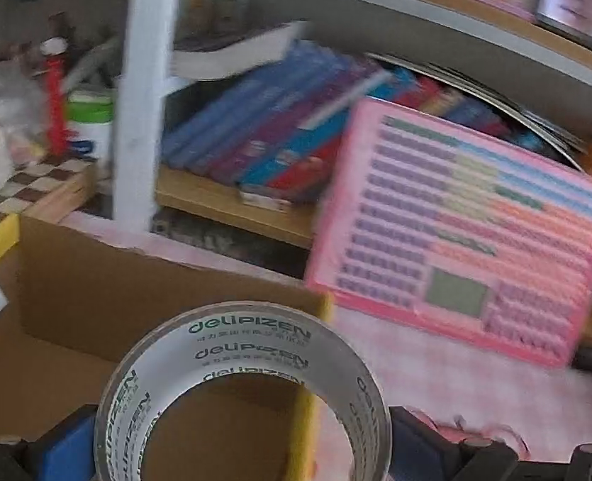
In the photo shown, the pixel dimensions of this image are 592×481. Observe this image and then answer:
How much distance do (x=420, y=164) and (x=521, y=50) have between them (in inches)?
7.76

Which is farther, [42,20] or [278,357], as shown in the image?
[42,20]

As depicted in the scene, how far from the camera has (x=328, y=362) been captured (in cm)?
14.8

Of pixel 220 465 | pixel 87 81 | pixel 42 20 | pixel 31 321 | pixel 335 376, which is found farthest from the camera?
pixel 42 20

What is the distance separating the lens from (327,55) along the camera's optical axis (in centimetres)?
57.2

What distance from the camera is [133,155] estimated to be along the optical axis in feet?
1.835

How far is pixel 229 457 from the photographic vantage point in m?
0.350

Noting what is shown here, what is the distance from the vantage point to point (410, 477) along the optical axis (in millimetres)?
109

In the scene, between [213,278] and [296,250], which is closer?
[213,278]

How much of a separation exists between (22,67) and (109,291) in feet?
1.431

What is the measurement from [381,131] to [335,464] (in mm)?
333

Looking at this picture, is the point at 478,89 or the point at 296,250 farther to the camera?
the point at 296,250

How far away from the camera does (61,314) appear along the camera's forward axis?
388 mm

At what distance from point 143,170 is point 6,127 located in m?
0.182

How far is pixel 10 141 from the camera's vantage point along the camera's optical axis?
21.23 inches

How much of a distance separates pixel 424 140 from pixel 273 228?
192mm

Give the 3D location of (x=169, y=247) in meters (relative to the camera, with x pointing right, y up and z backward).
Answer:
(-0.139, -0.007, -0.575)

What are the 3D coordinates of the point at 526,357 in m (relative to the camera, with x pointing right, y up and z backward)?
(0.261, -0.125, -0.544)

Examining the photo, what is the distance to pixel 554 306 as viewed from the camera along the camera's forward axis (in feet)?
1.770

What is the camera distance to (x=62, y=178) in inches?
22.10

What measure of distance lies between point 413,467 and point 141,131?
1.665ft

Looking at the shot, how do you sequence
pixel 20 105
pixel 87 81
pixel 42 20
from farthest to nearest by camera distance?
1. pixel 42 20
2. pixel 87 81
3. pixel 20 105

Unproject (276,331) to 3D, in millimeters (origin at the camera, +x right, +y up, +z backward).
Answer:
(-6, -26, -151)
